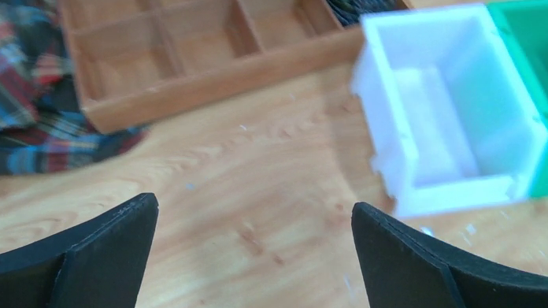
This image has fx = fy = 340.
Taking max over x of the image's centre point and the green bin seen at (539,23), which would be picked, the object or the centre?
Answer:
the object
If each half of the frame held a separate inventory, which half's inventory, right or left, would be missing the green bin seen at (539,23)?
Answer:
left
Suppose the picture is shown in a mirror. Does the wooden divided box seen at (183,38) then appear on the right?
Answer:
yes
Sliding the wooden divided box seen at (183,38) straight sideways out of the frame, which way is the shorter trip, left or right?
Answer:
left
